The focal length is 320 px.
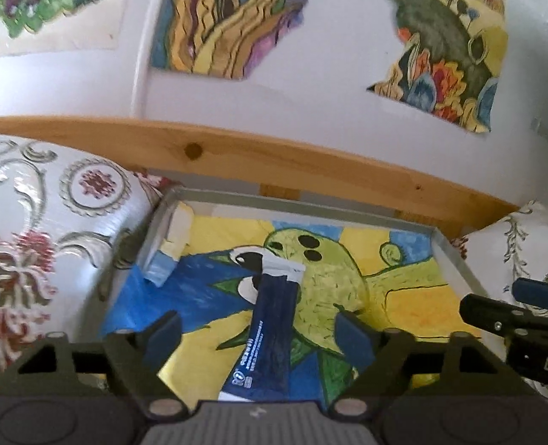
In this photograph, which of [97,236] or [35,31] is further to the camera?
[35,31]

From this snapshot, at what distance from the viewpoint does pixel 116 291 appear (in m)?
0.238

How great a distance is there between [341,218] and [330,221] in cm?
1.4

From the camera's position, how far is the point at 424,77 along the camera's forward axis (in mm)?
400

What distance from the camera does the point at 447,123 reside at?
0.428 metres

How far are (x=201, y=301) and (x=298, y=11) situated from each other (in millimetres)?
373

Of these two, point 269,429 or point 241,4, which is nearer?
point 269,429

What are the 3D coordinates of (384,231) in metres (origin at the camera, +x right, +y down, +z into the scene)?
(0.145, 0.011, 0.398)

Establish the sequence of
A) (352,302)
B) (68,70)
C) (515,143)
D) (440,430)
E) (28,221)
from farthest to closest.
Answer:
(515,143) → (68,70) → (352,302) → (28,221) → (440,430)

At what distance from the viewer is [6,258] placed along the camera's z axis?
0.170 metres

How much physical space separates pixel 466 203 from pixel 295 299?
1.010 ft

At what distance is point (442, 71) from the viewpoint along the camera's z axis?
39.6 cm

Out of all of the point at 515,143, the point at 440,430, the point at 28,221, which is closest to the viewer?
the point at 440,430

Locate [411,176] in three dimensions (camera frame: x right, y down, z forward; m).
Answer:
(0.179, -0.062, 0.380)

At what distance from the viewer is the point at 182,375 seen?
0.197 meters

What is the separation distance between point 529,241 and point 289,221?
32.0 centimetres

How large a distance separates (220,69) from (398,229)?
31.5cm

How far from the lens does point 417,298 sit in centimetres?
32.1

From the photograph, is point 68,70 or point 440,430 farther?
point 68,70

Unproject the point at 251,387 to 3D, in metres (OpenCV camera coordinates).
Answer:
(-0.014, 0.110, 0.191)

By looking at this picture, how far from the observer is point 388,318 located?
288mm

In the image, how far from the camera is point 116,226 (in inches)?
9.93

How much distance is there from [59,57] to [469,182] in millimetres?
679
